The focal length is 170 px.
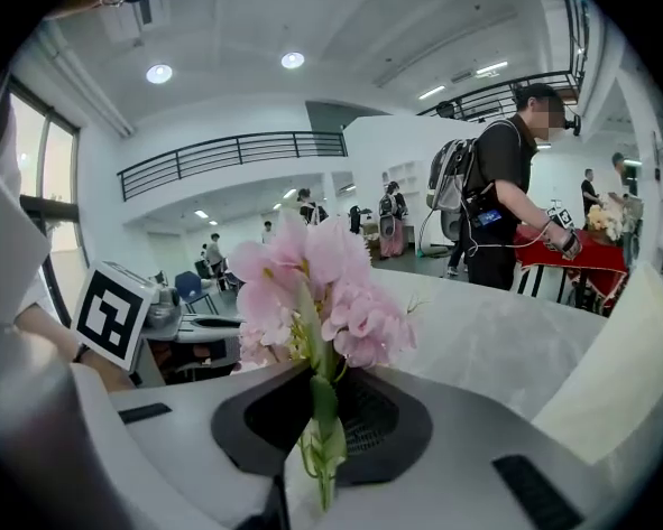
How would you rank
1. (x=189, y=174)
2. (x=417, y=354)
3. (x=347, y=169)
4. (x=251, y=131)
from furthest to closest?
1. (x=347, y=169)
2. (x=251, y=131)
3. (x=189, y=174)
4. (x=417, y=354)

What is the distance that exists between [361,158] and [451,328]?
4.893m

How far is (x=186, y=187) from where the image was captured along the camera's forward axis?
3.017m

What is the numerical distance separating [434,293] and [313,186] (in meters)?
5.483

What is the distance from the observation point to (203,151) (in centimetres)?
304.0

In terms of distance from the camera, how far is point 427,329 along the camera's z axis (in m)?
0.300

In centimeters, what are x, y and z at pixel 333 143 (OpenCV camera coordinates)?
(8.3, -373.1, 462.5)

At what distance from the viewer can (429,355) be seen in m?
0.242

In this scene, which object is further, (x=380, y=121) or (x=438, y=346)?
(x=380, y=121)

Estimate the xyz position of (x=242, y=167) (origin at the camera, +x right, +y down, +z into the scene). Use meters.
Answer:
(-2.113, -2.382, 3.512)

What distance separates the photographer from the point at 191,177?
3018mm

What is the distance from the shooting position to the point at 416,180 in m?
3.069

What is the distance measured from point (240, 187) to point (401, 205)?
12.698 ft

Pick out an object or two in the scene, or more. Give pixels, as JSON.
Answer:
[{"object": "blooms", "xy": [316, 285]}, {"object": "stem", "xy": [319, 426]}]

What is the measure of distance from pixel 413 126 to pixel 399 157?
28.15 inches

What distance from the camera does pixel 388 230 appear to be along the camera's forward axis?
3257mm

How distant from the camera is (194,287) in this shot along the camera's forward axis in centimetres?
219.0

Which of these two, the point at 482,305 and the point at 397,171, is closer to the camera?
the point at 482,305
